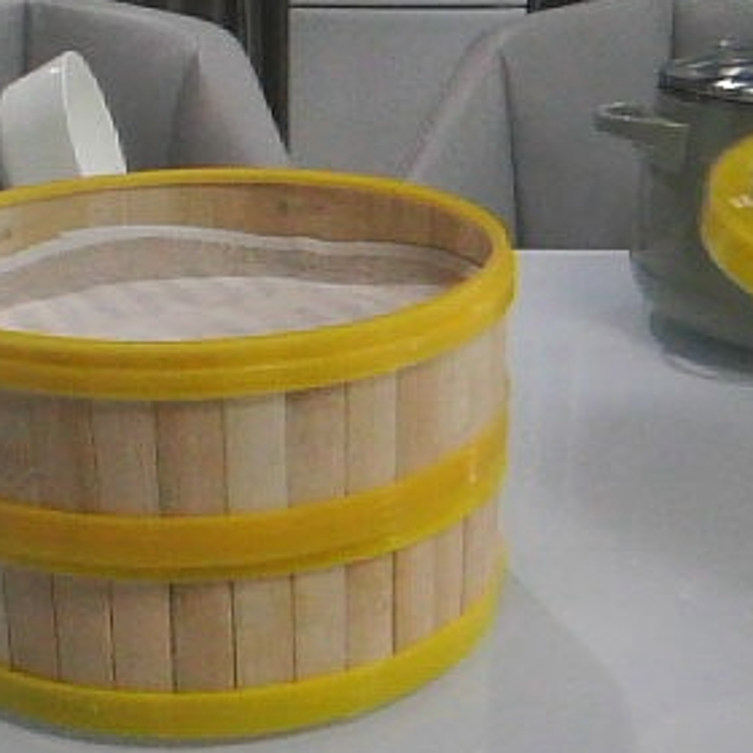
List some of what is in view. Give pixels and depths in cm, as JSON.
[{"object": "grey electric cooking pot", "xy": [679, 270], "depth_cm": 71.6}]
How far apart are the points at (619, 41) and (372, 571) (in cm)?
86.1
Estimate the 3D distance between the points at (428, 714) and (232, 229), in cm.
23.4
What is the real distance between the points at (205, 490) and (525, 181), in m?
0.793
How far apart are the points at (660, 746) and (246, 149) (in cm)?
72.5
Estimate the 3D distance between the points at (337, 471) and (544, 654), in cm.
12.3
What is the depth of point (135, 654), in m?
0.391
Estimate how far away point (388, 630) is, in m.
0.409
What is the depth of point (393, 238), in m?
0.519
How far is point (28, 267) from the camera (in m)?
0.525
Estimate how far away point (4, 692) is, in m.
0.410
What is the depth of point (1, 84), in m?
1.105
